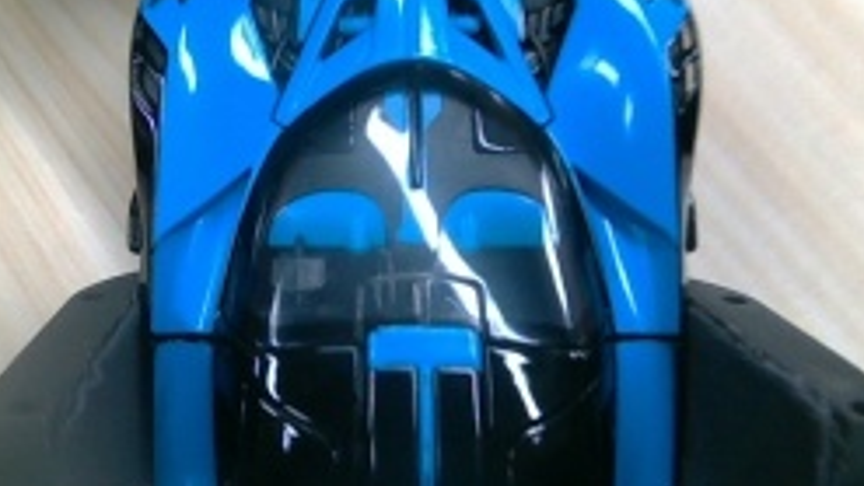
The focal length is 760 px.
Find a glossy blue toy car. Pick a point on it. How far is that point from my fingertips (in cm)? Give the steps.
Where the fingertips would meet: pixel (394, 323), depth ≈ 11.2 cm
Glossy blue toy car: pixel (414, 75), depth ≈ 7.9 cm
Forward = object depth − fingertip depth = 7.9 − 11.2 = -3.3 cm
Right of the fingertips ≈ -0.1 cm
Down from the fingertips ≈ -2.8 cm
Distance = √(forward² + right² + down²) = √((-3.3)² + (-0.1)² + (-2.8)²) = 4.3 cm
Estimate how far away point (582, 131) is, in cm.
7.9
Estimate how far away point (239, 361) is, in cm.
7.7
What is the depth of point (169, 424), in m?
0.078
